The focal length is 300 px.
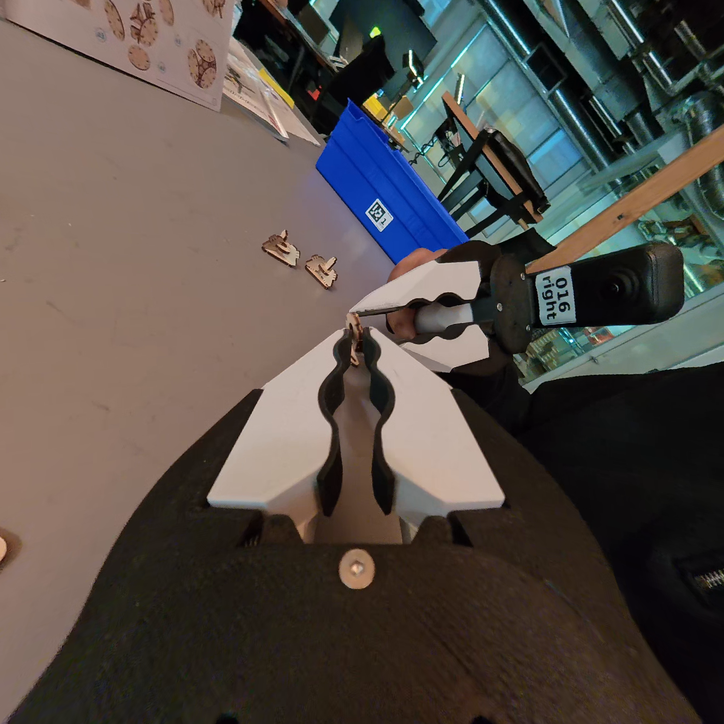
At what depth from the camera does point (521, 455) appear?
2.93 inches

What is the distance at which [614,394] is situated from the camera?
0.972ft

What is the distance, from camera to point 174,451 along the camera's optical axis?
12.5 centimetres

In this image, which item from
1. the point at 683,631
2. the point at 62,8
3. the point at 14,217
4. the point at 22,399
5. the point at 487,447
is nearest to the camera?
the point at 487,447

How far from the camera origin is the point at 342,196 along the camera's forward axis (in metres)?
0.50

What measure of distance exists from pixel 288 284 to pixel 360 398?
0.11m

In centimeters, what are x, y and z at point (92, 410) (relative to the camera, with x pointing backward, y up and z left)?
(-11.3, -1.8, 10.0)

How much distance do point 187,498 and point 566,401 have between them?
14.22 inches

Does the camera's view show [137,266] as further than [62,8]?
No

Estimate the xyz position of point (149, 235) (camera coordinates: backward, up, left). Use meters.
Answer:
(-0.177, 0.074, 0.124)

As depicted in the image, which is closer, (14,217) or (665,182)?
(14,217)

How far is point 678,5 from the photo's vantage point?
9.007 ft

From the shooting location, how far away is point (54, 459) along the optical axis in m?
0.10

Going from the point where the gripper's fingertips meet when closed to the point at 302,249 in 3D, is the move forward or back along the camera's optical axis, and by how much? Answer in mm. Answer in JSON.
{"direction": "forward", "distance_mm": 154}

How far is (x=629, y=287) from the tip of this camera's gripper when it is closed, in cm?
15.7

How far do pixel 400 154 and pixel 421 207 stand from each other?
9.62 inches

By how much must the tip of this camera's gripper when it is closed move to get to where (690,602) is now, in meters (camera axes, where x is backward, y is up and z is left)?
(-0.020, -0.151, -0.187)

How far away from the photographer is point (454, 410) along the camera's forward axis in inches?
3.46

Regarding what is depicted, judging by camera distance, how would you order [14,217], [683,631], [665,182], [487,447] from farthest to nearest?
1. [665,182]
2. [683,631]
3. [14,217]
4. [487,447]

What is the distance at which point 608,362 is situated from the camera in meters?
3.20

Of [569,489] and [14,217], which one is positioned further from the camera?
[569,489]

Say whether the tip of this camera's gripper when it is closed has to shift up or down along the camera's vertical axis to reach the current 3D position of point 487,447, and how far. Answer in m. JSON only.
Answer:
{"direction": "down", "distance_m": 0.036}

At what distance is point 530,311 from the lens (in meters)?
0.24

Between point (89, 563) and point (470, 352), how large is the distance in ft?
0.65

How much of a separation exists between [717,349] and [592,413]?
3259 millimetres

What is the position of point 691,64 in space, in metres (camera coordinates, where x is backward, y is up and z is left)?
(-2.879, 2.822, -3.119)

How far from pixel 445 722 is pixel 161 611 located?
0.04 metres
